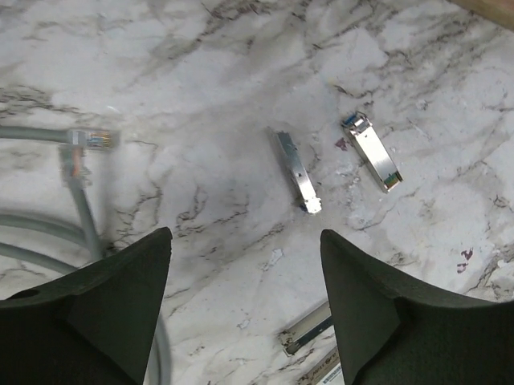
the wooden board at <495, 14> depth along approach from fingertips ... 13.6 cm
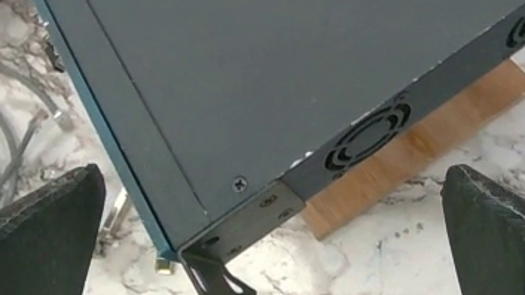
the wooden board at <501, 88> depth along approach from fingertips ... 23.9 cm
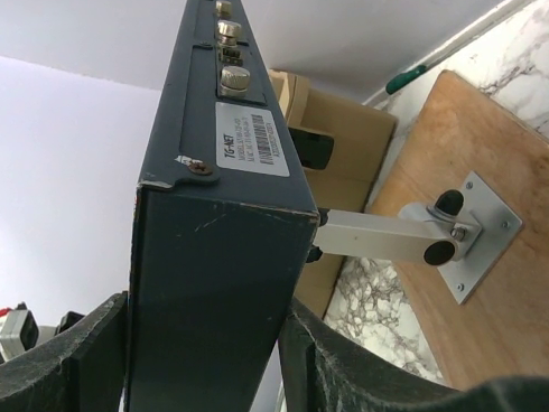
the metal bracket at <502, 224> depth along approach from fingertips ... 18.6 cm
